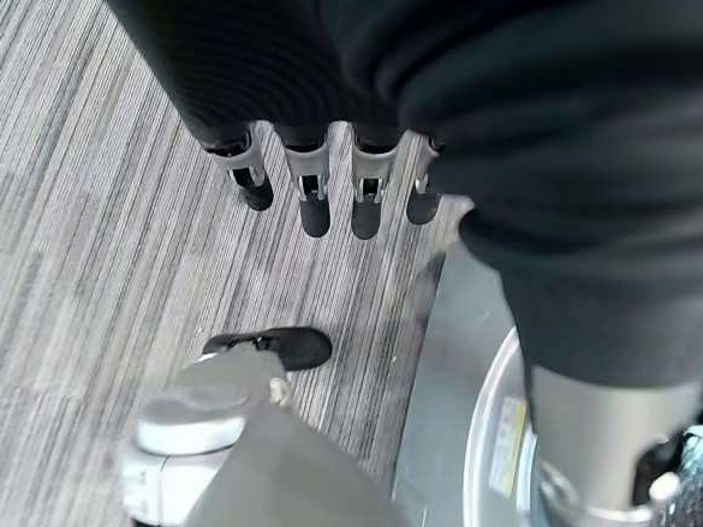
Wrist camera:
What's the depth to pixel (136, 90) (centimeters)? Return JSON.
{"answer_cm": 56.0}
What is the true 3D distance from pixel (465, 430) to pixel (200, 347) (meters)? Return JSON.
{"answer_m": 0.367}
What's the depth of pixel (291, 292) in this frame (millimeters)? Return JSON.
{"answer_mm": 567}
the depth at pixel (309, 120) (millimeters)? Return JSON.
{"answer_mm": 87}
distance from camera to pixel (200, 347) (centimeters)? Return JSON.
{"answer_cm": 52.7}
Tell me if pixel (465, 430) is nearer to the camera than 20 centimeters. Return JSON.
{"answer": false}
